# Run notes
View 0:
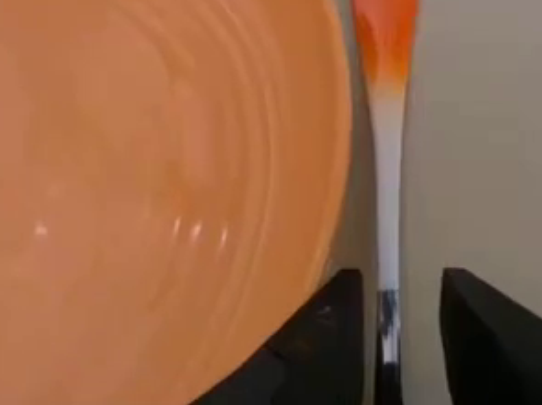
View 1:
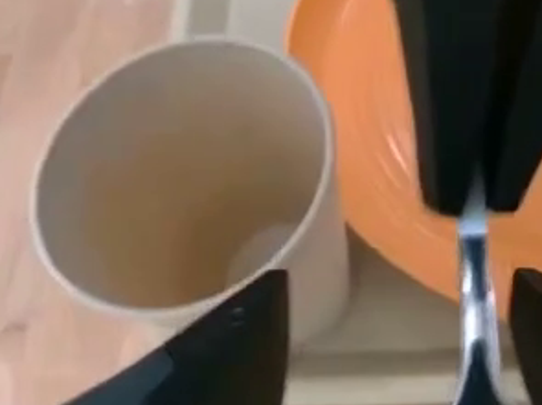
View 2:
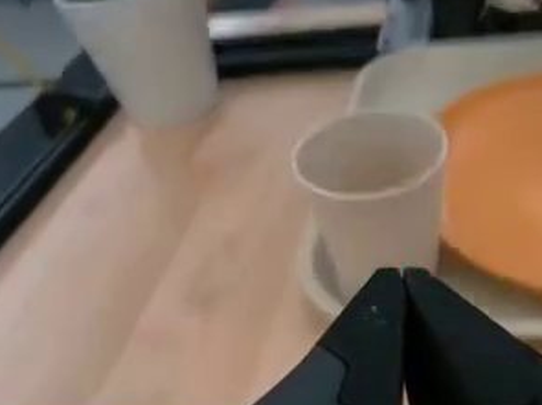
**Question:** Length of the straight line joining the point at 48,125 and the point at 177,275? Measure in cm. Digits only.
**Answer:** 31.2

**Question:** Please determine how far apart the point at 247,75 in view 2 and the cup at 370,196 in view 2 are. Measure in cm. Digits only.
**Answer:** 39.8

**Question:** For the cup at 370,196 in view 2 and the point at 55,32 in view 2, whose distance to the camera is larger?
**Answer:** point at 55,32 in view 2

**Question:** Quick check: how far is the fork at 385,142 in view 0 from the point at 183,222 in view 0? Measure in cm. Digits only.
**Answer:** 5.0

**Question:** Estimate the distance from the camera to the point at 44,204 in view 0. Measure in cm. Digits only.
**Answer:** 15.2

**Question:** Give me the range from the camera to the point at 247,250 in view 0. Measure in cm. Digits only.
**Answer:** 13.1

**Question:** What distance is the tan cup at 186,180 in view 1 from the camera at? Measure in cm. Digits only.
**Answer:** 20.4

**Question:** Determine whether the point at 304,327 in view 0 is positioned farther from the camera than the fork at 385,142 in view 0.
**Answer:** no

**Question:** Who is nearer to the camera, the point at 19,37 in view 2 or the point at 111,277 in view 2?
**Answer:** point at 111,277 in view 2

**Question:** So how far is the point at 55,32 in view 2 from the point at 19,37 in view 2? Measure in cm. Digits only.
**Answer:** 24.0

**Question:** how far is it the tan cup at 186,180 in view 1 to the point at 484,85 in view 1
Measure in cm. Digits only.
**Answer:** 14.3

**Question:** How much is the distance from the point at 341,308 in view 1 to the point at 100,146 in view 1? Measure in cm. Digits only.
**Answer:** 10.3

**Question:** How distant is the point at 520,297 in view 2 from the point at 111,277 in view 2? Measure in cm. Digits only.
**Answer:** 28.5

